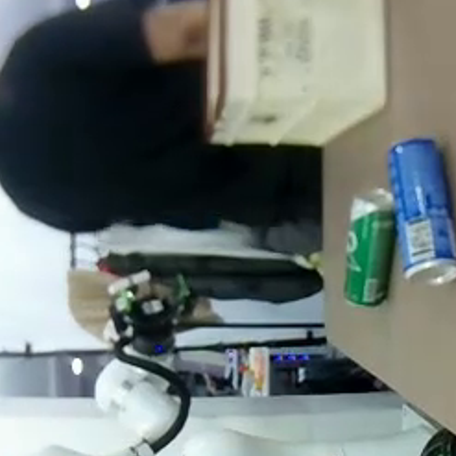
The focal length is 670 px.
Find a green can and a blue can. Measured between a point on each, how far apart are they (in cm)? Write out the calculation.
Green can: pixel (373, 224), depth ≈ 76.8 cm
Blue can: pixel (427, 237), depth ≈ 57.9 cm
Difference across the image ≈ 3.6 cm
Depth difference = 76.8 - 57.9 = 18.9 cm
Total distance = √(difference across the image² + depth difference²) = √(3.6² + 18.9²) = 19.2 cm
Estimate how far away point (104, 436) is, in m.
1.78
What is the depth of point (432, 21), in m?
0.65
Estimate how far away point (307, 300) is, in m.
2.31
